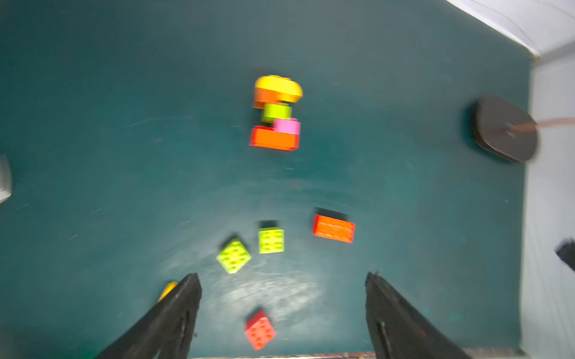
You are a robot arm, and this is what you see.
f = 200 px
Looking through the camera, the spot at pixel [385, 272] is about 377 millimeters away.
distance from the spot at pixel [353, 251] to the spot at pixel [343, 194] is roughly 97 millimeters
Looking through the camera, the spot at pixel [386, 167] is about 390 millimeters away.
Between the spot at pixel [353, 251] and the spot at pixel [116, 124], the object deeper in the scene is the spot at pixel [353, 251].
